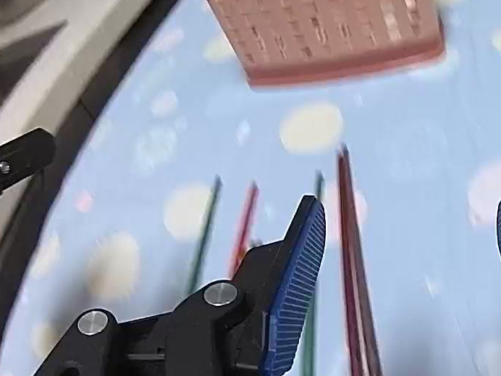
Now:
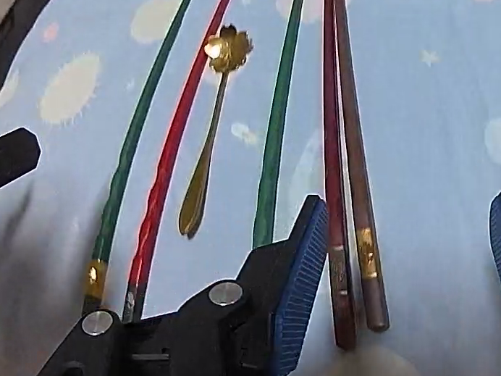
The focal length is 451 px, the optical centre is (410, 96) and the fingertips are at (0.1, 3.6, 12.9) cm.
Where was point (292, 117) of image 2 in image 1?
[322, 338]
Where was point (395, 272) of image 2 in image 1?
out of view
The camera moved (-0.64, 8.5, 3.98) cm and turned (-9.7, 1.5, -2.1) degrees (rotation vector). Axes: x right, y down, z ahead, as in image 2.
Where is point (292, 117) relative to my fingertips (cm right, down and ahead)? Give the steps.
Match in image 1: (322, 338)
Lens distortion: too large to triangulate
Depth ≈ 20.7 cm
Right of the camera = (x - centre x) × depth / focal length = (292 - 410) × 20.7 / 451 = -5.4 cm
Down from the camera = (y - centre y) × depth / focal length = (117 - 96) × 20.7 / 451 = 1.0 cm
Offset = (right, down, depth) - fingertips = (-5.4, 1.0, 20.7) - (0.1, 3.6, 12.9) = (-5.5, -2.6, 7.8) cm
Between the fingers? no
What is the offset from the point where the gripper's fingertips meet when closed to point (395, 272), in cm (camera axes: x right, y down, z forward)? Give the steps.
Match in image 1: out of view, so can't triangulate
Depth ≈ 15.9 cm
Right of the camera ≈ -0.6 cm
Down from the camera ≈ 6.5 cm
Offset = (right, down, depth) - fingertips = (-0.6, 6.5, 15.9) - (0.1, 3.6, 12.9) = (-0.7, 2.9, 3.0) cm
Between the fingers? no
